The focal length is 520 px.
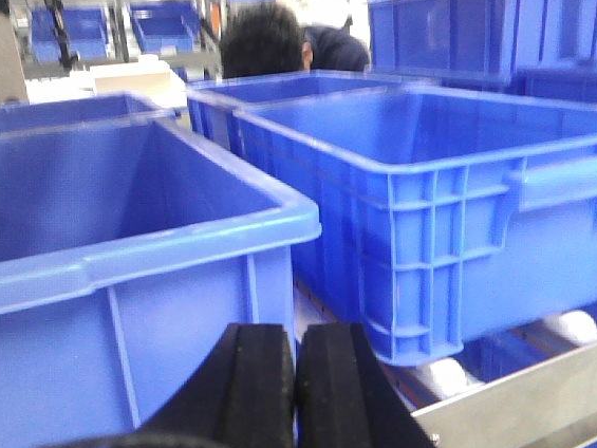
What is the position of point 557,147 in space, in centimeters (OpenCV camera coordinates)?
(19.4, -5.8, 39.8)

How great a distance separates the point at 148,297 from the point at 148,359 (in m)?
0.04

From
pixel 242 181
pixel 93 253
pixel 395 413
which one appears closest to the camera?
pixel 395 413

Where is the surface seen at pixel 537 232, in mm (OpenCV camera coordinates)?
(193, 7, 430)

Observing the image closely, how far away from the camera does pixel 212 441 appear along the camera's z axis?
0.243ft

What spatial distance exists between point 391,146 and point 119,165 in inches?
15.32

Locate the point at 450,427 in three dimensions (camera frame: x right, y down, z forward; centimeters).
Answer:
(10.9, 14.5, 38.4)

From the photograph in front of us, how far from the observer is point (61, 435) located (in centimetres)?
27.5

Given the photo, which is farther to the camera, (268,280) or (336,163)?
(336,163)

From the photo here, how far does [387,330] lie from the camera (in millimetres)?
417

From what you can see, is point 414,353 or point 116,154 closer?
point 414,353

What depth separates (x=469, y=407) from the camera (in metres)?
0.39

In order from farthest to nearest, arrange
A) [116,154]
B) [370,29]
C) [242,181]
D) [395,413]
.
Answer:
[370,29], [116,154], [242,181], [395,413]

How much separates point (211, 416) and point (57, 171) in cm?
60.0

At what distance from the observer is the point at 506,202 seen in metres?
0.40

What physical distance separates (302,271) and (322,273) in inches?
1.89

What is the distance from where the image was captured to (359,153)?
2.519 ft

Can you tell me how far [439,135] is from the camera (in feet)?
2.56

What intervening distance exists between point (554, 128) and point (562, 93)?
31.4 cm

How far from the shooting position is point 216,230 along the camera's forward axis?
0.27 m

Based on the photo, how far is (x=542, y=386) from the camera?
0.41 m

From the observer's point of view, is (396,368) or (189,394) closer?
(189,394)

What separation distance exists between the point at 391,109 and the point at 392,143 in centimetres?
5.0
